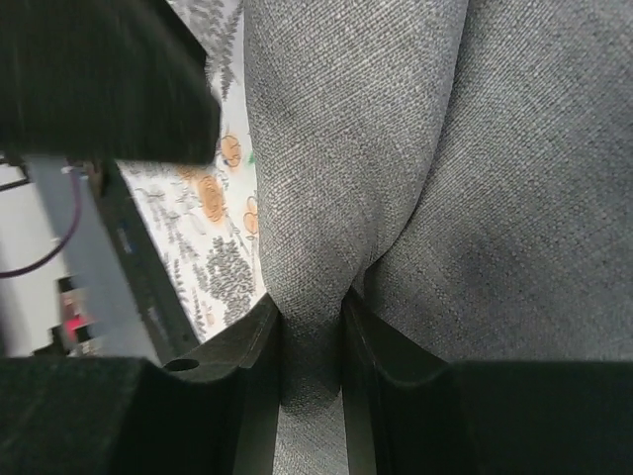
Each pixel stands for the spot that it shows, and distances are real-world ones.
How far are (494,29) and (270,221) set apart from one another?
0.073 meters

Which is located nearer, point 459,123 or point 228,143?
point 459,123

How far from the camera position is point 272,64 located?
98 millimetres

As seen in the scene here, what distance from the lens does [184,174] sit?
251mm

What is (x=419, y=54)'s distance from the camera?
0.089 metres

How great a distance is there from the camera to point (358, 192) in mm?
103

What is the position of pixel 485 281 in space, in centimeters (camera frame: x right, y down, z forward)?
(4.7, 1.1, 10.7)

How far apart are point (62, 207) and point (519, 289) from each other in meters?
0.721

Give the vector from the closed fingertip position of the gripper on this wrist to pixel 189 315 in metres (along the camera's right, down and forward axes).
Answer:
(-0.098, 0.038, 0.152)

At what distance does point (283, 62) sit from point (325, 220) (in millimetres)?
41

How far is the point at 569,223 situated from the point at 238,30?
0.155 meters

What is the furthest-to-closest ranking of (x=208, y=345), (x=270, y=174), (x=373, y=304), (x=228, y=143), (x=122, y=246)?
(x=122, y=246) → (x=228, y=143) → (x=373, y=304) → (x=270, y=174) → (x=208, y=345)

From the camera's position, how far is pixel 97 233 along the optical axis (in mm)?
485

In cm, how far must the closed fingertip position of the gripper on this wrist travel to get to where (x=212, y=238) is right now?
11.4

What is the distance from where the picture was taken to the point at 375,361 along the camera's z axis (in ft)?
0.248

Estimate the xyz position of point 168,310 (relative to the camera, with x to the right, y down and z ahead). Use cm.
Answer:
(-13.0, 6.0, 33.9)

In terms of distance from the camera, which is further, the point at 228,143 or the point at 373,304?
the point at 228,143

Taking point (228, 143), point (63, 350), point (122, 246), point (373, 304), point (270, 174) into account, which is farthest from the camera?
point (63, 350)

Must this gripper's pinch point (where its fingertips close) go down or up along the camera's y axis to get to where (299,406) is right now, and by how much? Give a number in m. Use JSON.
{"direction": "down", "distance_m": 0.034}

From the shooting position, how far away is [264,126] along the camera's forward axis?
0.338 feet

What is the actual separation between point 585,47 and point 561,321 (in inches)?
2.43

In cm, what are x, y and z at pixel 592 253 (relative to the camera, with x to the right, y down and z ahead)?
(6.3, 0.3, 8.7)

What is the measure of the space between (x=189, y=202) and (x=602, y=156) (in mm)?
225

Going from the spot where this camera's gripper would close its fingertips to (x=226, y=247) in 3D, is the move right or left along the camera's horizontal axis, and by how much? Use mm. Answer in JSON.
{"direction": "left", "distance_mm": 52}

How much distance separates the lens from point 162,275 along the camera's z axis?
32.9 centimetres

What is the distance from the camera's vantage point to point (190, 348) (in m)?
0.320

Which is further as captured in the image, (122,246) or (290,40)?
(122,246)
